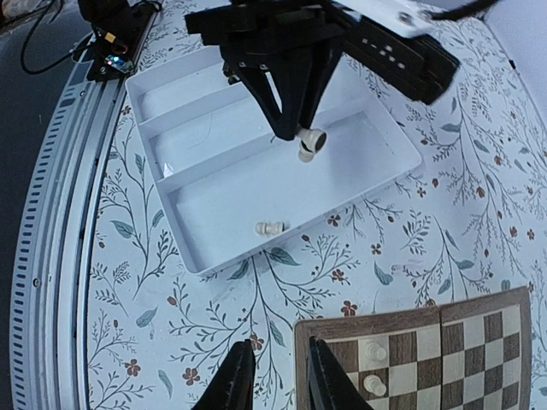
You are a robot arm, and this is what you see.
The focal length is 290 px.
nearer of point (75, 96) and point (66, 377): point (66, 377)
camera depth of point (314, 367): 78mm
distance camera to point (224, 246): 285mm
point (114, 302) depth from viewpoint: 262mm
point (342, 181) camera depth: 311mm
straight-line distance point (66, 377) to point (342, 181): 386mm
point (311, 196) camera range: 305mm
